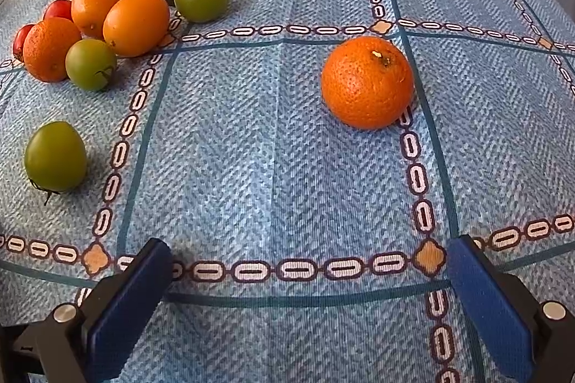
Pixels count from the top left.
A grasp on the orange near (x=365, y=75) requires a jaw opening of about 3.7 cm.
The distance from the orange near (x=365, y=75) to the blue checked cloth near (x=310, y=353) is 10.0 cm.
